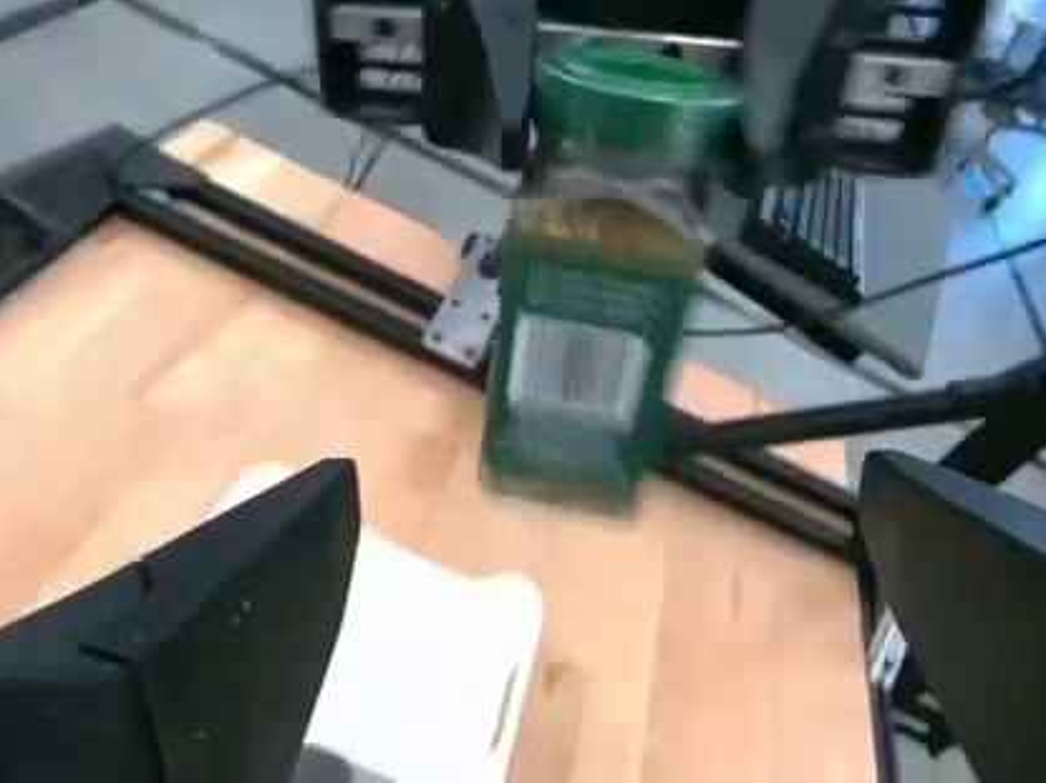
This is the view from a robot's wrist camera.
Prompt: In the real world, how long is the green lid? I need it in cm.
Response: 4.0 centimeters

